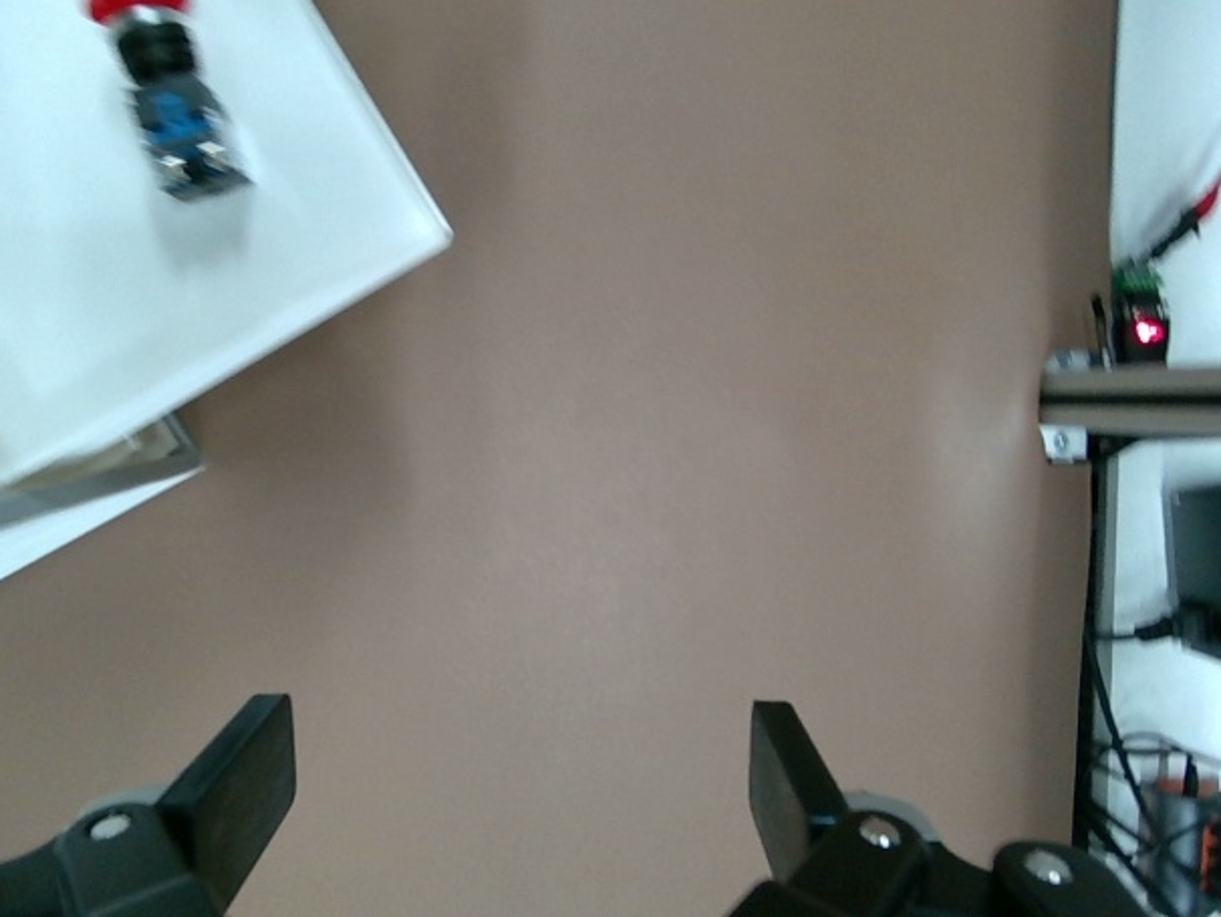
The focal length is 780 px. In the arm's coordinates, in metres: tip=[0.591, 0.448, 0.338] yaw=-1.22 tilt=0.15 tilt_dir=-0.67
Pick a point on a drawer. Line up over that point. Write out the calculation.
Drawer: pixel (53, 293)
Going straight down, the gripper lands at: (491, 511)
Gap right in the picture: about -0.185 m
Gap up in the picture: about 0.118 m
Picture right, in the arm's axes = (cos(yaw), sin(yaw)) = (cos(-1.22), sin(-1.22)) = (0.344, -0.939)
Picture up, in the arm's axes = (-sin(yaw), cos(yaw)) = (0.939, 0.344)
Move = gap right * picture right + gap up * picture up = -0.185 * (0.344, -0.939) + 0.118 * (0.939, 0.344) = (0.047, 0.214) m
Goal = tip + move = (0.591, 0.448) + (0.047, 0.214) = (0.638, 0.662) m
Length of the move = sqrt(0.047^2 + 0.214^2) = 0.219 m
Lined up before the move (within 0.02 m)? 0.219 >= 0.02, so no
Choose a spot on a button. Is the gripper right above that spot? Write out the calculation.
Button: pixel (164, 81)
Going straight down, the gripper lands at: (491, 511)
Gap right in the picture: about -0.126 m
Gap up in the picture: about 0.194 m
Picture right, in the arm's axes = (cos(yaw), sin(yaw)) = (cos(-1.22), sin(-1.22)) = (0.344, -0.939)
Picture up, in the arm's axes = (-sin(yaw), cos(yaw)) = (0.939, 0.344)
Move = gap right * picture right + gap up * picture up = -0.126 * (0.344, -0.939) + 0.194 * (0.939, 0.344) = (0.139, 0.185) m
Goal = tip + move = (0.591, 0.448) + (0.139, 0.185) = (0.730, 0.633) m
Length of the move = sqrt(0.139^2 + 0.185^2) = 0.231 m
Lined up (within 0.02 m)? 0.231 >= 0.02, so no
